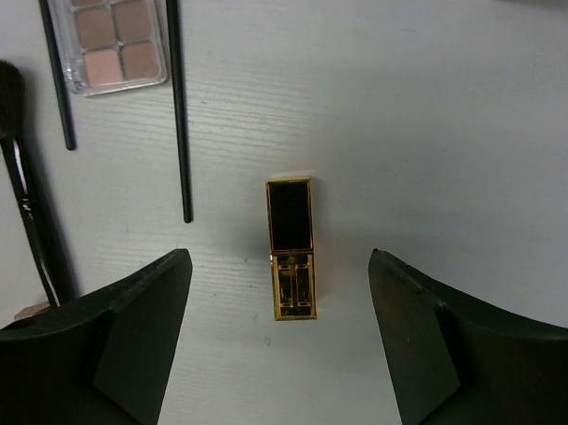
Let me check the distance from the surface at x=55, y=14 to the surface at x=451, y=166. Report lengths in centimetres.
Close to 22.8 cm.

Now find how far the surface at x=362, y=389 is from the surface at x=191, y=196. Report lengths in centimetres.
About 15.3 cm, straight-line.

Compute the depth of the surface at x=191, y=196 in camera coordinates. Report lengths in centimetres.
Its depth is about 20.7 cm.

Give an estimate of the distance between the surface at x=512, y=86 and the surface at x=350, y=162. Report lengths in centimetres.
Close to 9.2 cm.

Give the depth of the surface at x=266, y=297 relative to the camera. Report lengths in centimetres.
It's about 21.5 cm away.

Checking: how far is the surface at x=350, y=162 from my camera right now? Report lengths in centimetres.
It's 20.1 cm away.

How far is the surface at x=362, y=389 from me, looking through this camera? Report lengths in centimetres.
That's 22.3 cm.

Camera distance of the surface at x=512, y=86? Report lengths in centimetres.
Close to 19.2 cm.

